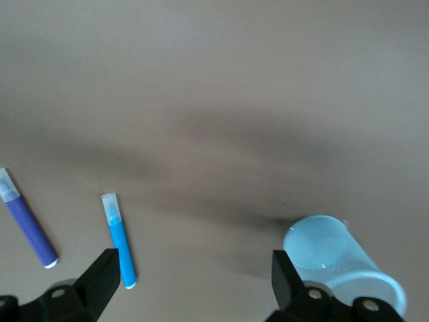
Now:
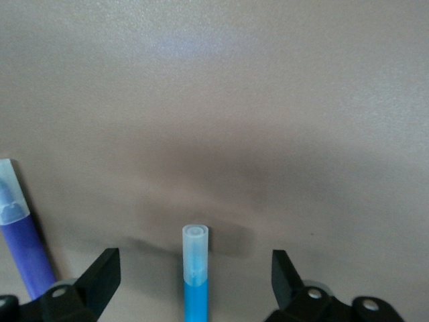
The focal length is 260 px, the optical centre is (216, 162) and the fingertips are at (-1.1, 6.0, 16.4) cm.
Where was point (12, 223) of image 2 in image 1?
[11, 200]
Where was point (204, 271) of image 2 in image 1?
[117, 217]
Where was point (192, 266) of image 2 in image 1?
[110, 214]
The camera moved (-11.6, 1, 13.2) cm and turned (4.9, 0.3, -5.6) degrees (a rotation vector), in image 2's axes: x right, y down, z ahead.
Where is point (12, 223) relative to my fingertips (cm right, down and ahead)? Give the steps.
Match in image 1: (11, 200)
Lens distortion: small, but the shift is too small to rely on once the turn is undone
Estimated depth ~ 14.9 cm
Right of the camera = (x - centre x) * depth / focal length = (12 - 216) * 14.9 / 260 = -11.7 cm
Down from the camera = (y - centre y) * depth / focal length = (223 - 162) * 14.9 / 260 = 3.5 cm
Offset = (right, down, depth) - fingertips = (-11.7, 3.5, 14.9) - (-1.1, 6.0, 16.4) = (-10.6, -2.5, -1.5) cm
Between the fingers? no
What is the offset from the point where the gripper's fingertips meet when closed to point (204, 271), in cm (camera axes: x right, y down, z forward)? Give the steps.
Match in image 1: (117, 217)
Lens distortion: small
Without the rotation = (117, 217) rotated by (-4.9, -0.3, 5.6) degrees = (107, 230)
Parallax in x = 107 - 204 = -97 px
Pixels from centre = 107 - 216 = -109 px
Depth = (focal length * move right - pixels from centre * move ahead) / parallax = (260 * (-11.6) - (-109) * 13.2) / (-97) = (-3016 - (-1438.8)) / (-97) = -1577.2 / (-97) = 16.3 cm
Right of the camera = (x - centre x) * depth / focal length = (204 - 216) * 16.3 / 260 = -0.8 cm
Down from the camera = (y - centre y) * depth / focal length = (271 - 162) * 16.3 / 260 = 6.8 cm
Offset = (right, down, depth) - fingertips = (-0.8, 6.8, 16.3) - (-1.1, 6.0, 16.4) = (0.3, 0.8, -0.1) cm
Between the fingers? yes
